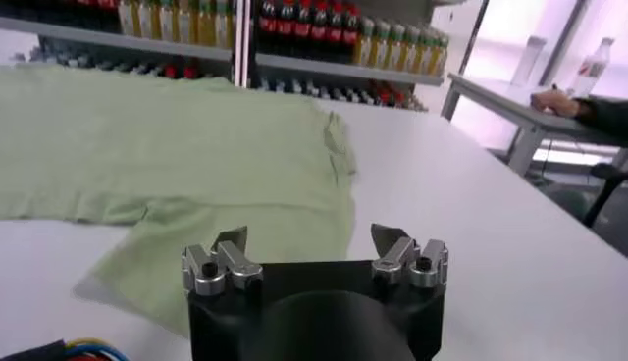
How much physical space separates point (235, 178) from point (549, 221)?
392 mm

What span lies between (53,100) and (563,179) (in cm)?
321.8

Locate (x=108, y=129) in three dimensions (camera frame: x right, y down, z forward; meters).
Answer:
(-0.278, -0.072, 0.429)

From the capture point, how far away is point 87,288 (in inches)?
9.08

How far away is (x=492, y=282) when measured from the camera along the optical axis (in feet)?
0.973

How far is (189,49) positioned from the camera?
1339mm

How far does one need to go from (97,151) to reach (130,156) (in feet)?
0.124

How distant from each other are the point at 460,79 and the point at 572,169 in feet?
7.122

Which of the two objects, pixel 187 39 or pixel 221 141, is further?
pixel 187 39

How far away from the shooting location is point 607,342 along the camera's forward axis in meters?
0.257

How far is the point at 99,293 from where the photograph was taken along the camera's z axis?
229 mm

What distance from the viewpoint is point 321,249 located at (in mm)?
301

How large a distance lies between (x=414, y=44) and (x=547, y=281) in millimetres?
1381

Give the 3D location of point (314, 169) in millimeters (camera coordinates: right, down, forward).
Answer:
(-4, -20, 428)

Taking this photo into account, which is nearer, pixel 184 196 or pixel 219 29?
pixel 184 196

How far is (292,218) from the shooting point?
0.331 metres

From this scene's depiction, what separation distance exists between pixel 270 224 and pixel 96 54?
5.427ft

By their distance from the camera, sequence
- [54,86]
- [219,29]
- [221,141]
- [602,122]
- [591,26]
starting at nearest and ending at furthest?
[221,141] → [54,86] → [602,122] → [219,29] → [591,26]

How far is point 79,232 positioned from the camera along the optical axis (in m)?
0.275

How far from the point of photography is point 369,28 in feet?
4.643

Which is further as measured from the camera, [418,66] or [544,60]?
[544,60]

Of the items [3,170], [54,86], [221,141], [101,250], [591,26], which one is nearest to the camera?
[101,250]

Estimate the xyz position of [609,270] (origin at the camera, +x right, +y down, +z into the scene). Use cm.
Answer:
(30.4, 8.9, 33.6)
